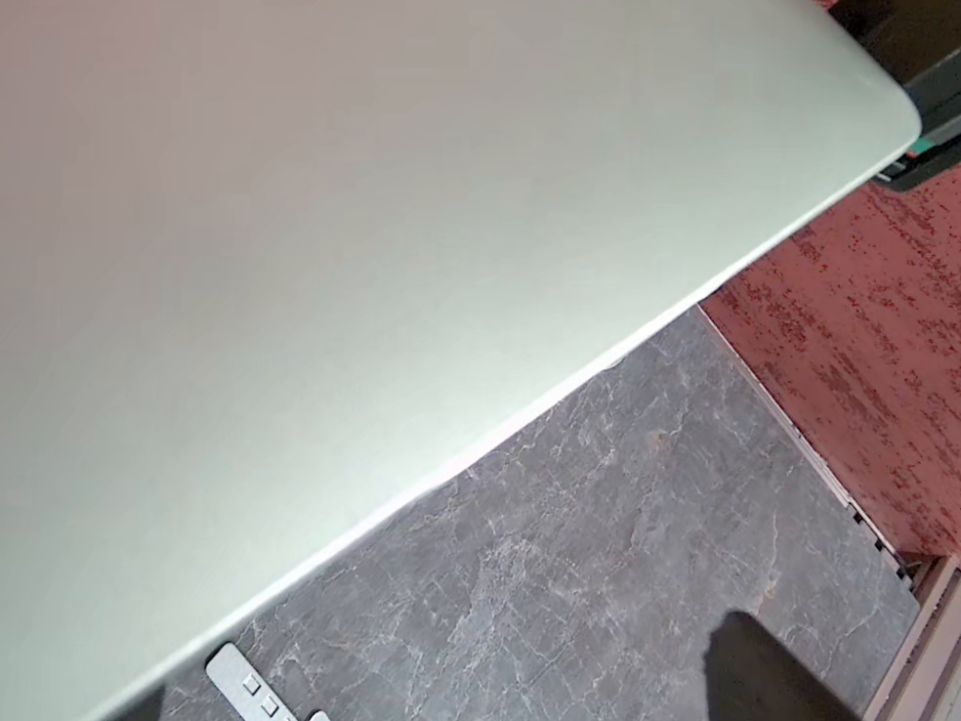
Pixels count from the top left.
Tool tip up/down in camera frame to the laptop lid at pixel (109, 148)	Up
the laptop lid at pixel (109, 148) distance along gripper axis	0.9 inches
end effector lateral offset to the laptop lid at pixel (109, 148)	1.7 inches left
